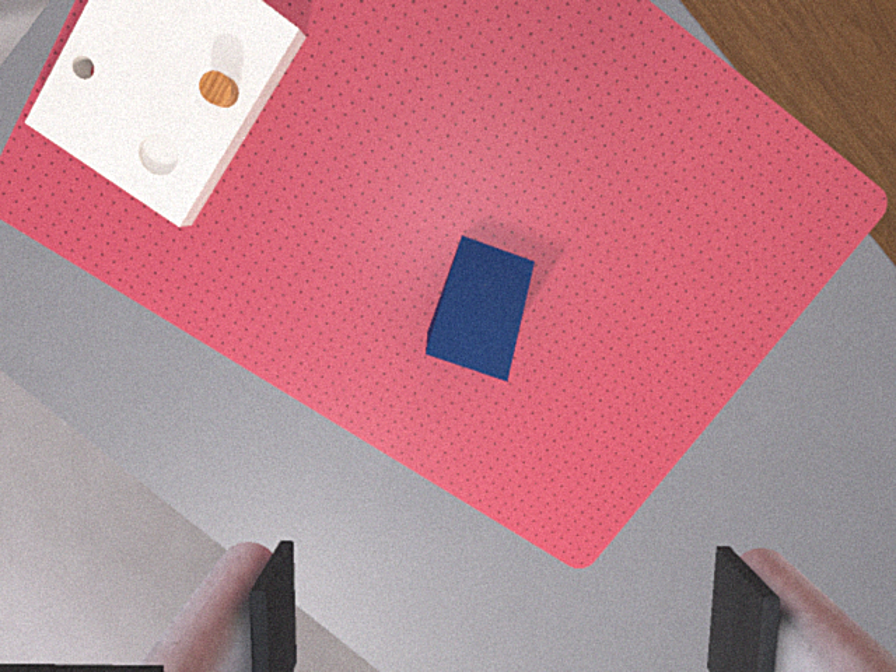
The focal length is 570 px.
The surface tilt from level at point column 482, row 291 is 39 degrees.
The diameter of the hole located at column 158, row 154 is 0.03 metres.
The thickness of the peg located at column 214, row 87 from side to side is 0.02 metres.
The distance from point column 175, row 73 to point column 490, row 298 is 0.25 metres.
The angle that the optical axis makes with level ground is 76 degrees.
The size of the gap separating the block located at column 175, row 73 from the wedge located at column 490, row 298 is 0.16 metres.
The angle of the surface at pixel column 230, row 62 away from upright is 90 degrees.
